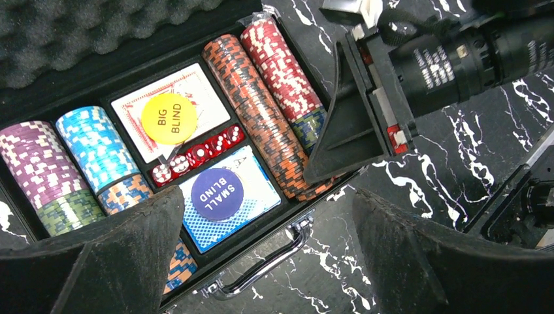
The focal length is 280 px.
From the fingertips, the nearer of the chrome handle near [224, 292] and the blue round button is the blue round button.
